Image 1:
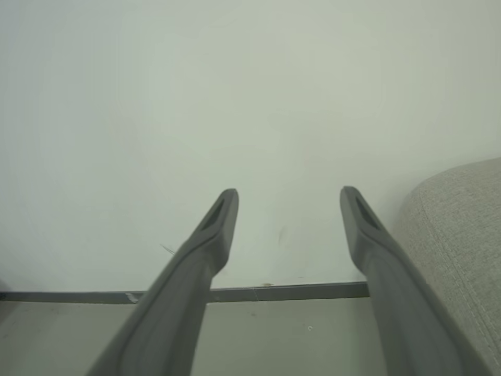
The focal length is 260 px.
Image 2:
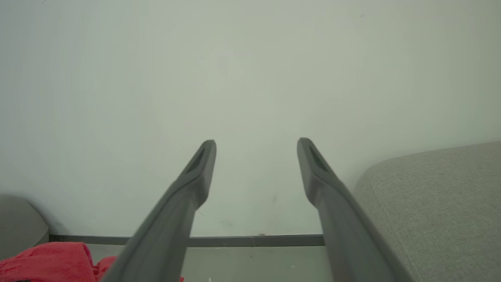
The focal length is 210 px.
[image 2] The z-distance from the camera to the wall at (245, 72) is 43 cm.
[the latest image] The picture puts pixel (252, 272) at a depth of 61 cm.
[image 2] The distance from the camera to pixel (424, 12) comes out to 32 cm.
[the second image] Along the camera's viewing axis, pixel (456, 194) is 27 cm out.
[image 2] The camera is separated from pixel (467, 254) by 21 cm.
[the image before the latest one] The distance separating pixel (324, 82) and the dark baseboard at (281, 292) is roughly 45 cm.
